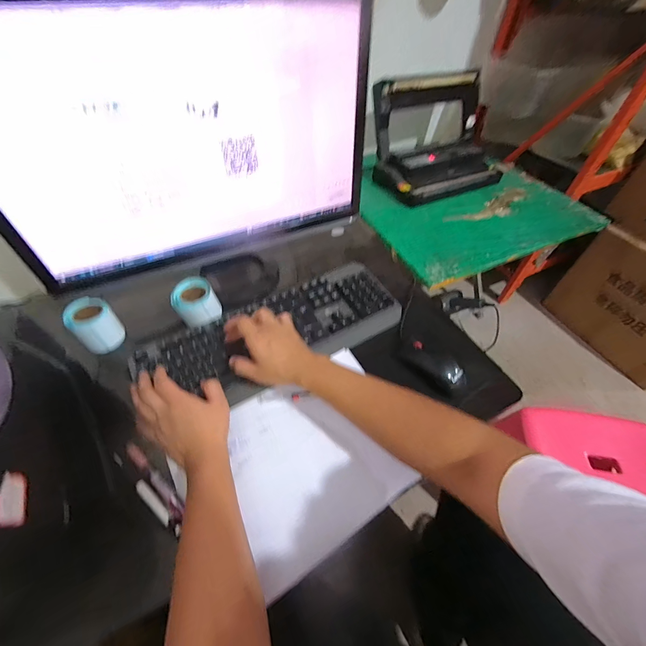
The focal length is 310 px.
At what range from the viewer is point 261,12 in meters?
0.368

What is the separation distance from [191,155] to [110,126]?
0.307 feet

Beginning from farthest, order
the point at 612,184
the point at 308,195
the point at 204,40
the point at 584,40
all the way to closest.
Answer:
the point at 612,184
the point at 584,40
the point at 308,195
the point at 204,40

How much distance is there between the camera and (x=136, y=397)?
391 millimetres

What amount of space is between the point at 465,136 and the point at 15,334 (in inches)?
44.21

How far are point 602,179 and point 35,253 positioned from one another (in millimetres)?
1497

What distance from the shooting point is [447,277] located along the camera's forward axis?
689mm

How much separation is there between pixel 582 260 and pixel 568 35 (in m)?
0.681

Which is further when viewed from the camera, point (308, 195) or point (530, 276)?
point (530, 276)

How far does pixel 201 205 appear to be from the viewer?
0.473 metres

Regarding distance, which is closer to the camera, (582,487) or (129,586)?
(582,487)

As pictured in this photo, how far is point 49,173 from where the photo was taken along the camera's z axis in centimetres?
37.6

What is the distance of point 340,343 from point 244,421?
0.618 ft

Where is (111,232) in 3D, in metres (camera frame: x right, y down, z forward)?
(-0.310, -0.133, 0.447)

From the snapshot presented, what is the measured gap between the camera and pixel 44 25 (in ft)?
0.991

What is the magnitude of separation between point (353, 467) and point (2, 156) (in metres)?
0.550

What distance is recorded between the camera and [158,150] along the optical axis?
40.5cm

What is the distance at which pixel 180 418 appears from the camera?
0.366m

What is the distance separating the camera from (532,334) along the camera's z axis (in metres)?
1.230

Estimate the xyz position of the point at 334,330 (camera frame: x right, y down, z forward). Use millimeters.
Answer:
(20, 13, 507)

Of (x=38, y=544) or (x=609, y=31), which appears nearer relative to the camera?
(x=38, y=544)

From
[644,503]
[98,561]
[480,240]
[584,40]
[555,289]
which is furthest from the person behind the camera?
[555,289]

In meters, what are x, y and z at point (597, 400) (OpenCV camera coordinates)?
(1.009, 0.284, 1.121)
